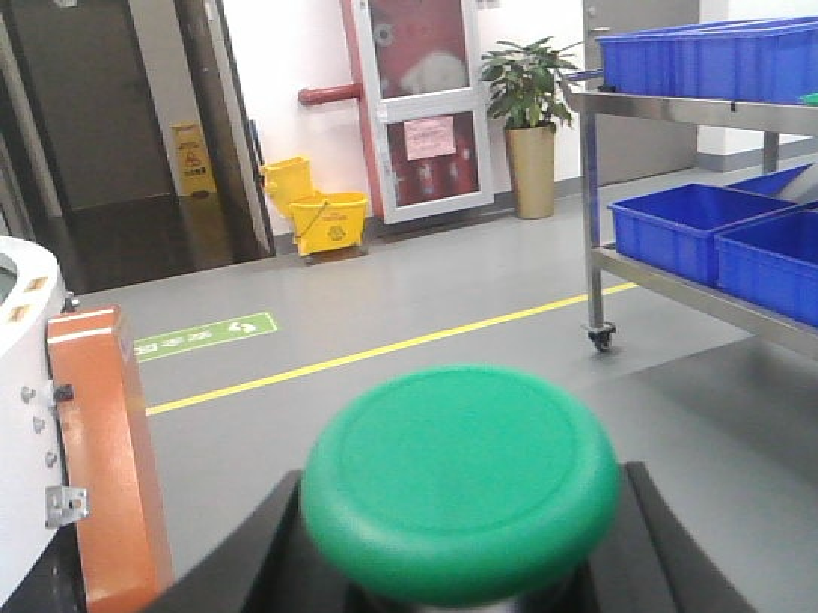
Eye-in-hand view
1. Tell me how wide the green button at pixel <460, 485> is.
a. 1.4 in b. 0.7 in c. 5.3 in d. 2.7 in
a
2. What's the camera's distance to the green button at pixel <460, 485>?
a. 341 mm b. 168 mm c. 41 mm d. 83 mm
d
